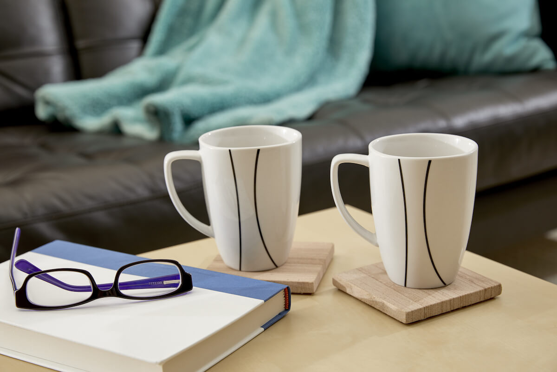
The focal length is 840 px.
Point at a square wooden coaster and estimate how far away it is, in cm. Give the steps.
Position in the image: (414, 299)
Edge pixels: (332, 282), (499, 294)
Size in the image = √((499 - 332)² + (294 - 282)²) = 167 px
Actual size ≈ 13.5 cm
Distance = focal length × actual size / size in the image = 840 × 13.5 / 167 = 67.9 cm
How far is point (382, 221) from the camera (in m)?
0.672
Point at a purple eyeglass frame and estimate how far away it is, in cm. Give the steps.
Position in the image: (94, 286)
Edge pixels: (11, 279), (191, 284)
Size in the image = √((191 - 11)² + (284 - 279)²) = 180 px
Actual size ≈ 14.0 cm
Distance = focal length × actual size / size in the image = 840 × 14.0 / 180 = 65.3 cm
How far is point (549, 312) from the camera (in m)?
0.664
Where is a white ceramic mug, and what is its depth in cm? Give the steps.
Position in the image: (417, 203)
Edge pixels: (411, 133), (424, 287)
Size in the image = √((424 - 411)² + (287 - 133)²) = 155 px
Actual size ≈ 12.1 cm
Distance = focal length × actual size / size in the image = 840 × 12.1 / 155 = 65.6 cm
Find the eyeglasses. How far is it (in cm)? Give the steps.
Position in the image: (86, 286)
Edge pixels: (13, 286), (190, 281)
Size in the image = √((190 - 13)² + (286 - 281)²) = 177 px
Actual size ≈ 13.8 cm
Distance = focal length × actual size / size in the image = 840 × 13.8 / 177 = 65.5 cm
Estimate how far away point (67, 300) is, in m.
0.647
